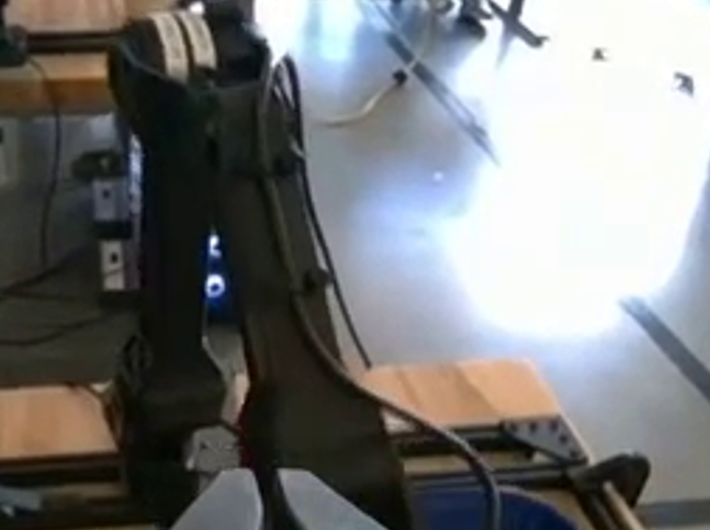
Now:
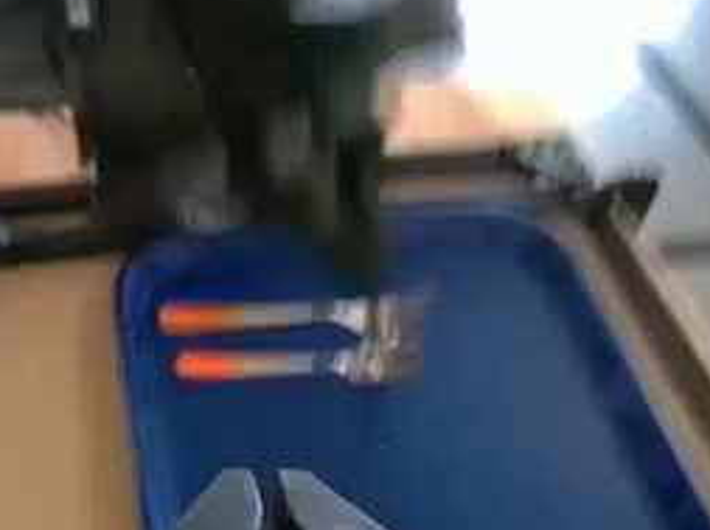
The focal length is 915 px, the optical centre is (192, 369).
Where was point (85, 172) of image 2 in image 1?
[115, 444]
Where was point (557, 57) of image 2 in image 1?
[562, 321]
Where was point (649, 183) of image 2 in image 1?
[641, 460]
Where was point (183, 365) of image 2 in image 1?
out of view
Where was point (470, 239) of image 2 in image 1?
[473, 513]
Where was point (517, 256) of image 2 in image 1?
out of view
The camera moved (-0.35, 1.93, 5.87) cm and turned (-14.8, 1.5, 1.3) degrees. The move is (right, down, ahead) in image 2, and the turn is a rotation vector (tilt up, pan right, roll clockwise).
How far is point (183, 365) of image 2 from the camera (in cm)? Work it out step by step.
Match in image 1: out of view, so can't triangulate
Depth by eye ≈ 65.9 cm
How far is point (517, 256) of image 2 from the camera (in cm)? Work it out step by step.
Match in image 1: out of view, so can't triangulate
Depth by eye ≈ 73.5 cm
